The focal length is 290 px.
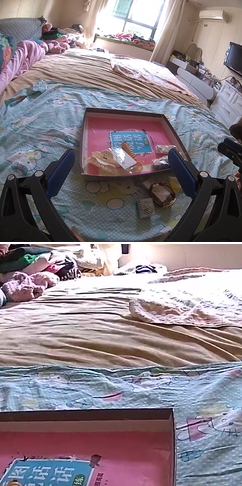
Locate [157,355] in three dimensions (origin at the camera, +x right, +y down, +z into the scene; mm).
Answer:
(79, -21, 616)

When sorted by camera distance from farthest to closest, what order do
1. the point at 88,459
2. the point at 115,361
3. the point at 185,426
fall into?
1. the point at 115,361
2. the point at 185,426
3. the point at 88,459

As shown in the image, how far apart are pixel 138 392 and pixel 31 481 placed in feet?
0.78

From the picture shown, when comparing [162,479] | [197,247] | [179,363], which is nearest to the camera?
[162,479]

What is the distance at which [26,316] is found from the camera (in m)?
1.19

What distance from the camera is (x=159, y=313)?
33.81 inches

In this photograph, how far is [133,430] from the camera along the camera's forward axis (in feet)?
1.29

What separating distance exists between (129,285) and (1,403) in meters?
1.04

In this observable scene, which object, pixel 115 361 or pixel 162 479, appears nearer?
pixel 162 479

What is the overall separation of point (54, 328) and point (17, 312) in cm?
51.1

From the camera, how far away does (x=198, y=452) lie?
337mm

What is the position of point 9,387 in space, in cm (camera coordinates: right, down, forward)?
(-24.1, 4.3, 58.3)

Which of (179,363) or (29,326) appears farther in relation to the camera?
(29,326)

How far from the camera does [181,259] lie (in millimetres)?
2696

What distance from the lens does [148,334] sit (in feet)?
2.42

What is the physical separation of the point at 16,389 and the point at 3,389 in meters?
0.04

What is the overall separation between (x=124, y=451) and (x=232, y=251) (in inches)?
106.51

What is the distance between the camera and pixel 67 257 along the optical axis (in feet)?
7.21

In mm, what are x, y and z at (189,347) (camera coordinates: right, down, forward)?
(153, -42, 633)

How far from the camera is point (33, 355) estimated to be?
0.74m

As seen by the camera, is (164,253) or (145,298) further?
(164,253)

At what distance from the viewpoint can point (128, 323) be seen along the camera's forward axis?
0.85 meters

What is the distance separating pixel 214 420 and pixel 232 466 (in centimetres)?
9.4
